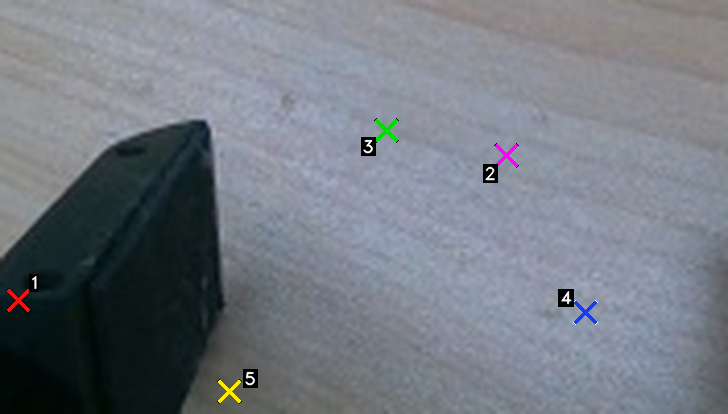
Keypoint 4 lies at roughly 105 mm from the camera.
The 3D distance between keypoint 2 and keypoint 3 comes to 16 mm.
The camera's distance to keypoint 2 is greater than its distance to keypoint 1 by 53 mm.
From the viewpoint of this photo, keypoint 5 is 104 mm away.
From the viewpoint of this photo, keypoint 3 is 117 mm away.
